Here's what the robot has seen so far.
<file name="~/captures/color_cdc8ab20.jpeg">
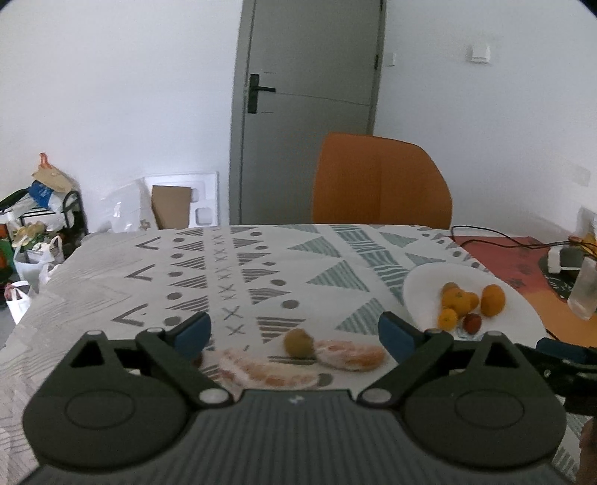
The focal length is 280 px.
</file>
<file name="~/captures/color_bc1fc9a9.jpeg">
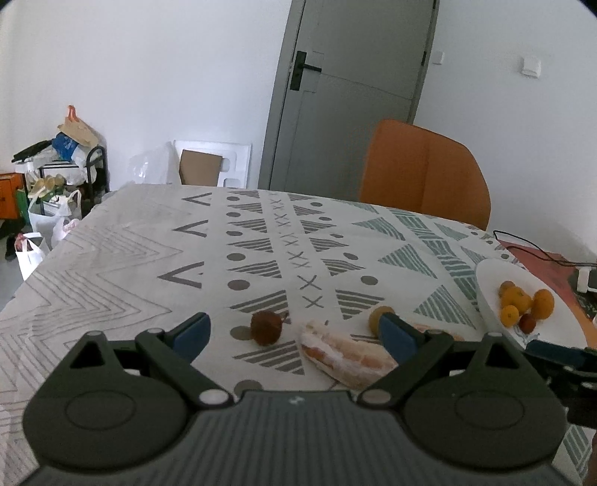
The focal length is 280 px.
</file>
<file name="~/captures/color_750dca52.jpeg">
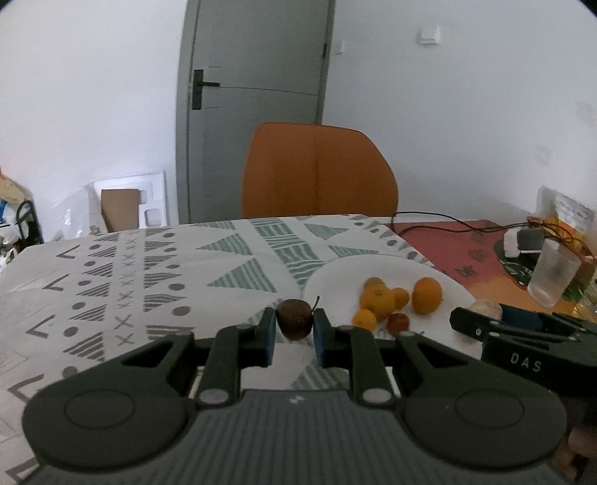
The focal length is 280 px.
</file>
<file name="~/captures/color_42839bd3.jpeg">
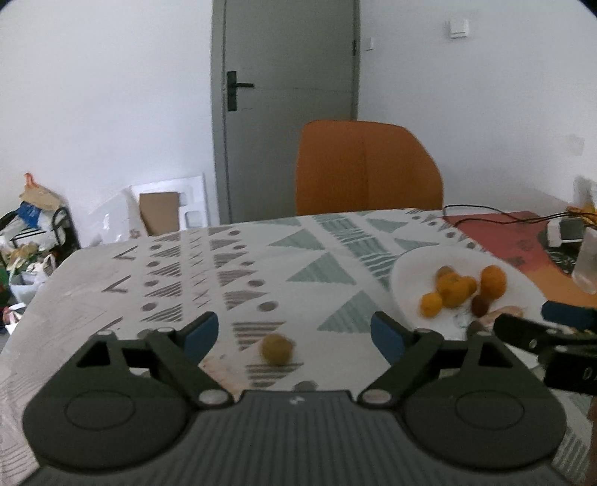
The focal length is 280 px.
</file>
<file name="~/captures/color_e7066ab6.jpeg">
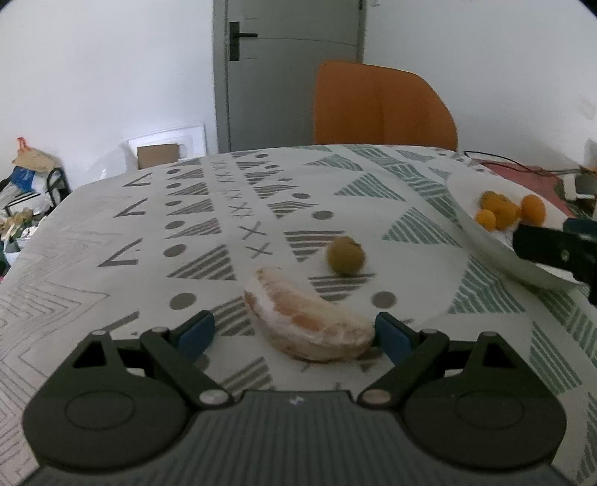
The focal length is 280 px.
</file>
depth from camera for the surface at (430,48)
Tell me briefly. Approximately 882 millimetres.
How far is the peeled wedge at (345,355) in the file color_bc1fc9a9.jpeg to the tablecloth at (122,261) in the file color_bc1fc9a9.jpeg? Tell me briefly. Roughly 215 millimetres in a straight line.
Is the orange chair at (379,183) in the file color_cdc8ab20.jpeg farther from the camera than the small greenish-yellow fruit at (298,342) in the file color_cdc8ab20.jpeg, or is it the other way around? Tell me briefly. The more distant is the orange chair.
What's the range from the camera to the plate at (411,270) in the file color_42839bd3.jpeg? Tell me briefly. Looks like 288 millimetres.
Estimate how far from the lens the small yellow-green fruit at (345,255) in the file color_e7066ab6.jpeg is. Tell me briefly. 184 millimetres from the camera.
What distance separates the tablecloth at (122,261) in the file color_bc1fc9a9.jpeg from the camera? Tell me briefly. About 229 millimetres.
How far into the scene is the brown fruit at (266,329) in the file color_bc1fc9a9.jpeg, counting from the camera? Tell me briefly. About 186 millimetres from the camera.
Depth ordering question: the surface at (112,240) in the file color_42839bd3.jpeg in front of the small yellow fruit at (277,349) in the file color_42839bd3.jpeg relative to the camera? No.
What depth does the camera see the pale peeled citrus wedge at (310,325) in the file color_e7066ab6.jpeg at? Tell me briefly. It's about 139 millimetres away.
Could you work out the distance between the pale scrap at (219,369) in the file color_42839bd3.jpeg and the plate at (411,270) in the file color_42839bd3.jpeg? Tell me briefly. Best guess: 220 millimetres.
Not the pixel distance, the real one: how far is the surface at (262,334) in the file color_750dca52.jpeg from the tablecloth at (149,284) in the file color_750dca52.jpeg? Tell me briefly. Best guess: 239 millimetres.
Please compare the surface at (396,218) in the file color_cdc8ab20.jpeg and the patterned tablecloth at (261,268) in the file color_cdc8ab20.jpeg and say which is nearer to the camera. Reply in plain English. The patterned tablecloth at (261,268) in the file color_cdc8ab20.jpeg, I think.
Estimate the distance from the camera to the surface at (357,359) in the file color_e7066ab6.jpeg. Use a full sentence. The surface at (357,359) in the file color_e7066ab6.jpeg sits about 140 millimetres away.
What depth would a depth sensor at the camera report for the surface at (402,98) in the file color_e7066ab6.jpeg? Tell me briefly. Close to 662 millimetres.
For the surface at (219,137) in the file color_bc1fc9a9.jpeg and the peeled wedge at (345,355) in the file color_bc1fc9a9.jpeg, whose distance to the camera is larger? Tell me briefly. the surface at (219,137) in the file color_bc1fc9a9.jpeg
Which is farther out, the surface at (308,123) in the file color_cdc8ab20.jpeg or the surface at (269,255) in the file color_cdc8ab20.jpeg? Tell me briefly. The surface at (308,123) in the file color_cdc8ab20.jpeg, by depth.
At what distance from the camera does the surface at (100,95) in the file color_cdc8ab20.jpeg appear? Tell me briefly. Maybe 1096 millimetres.
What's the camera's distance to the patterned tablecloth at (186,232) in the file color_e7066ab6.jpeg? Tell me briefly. Its depth is about 219 millimetres.
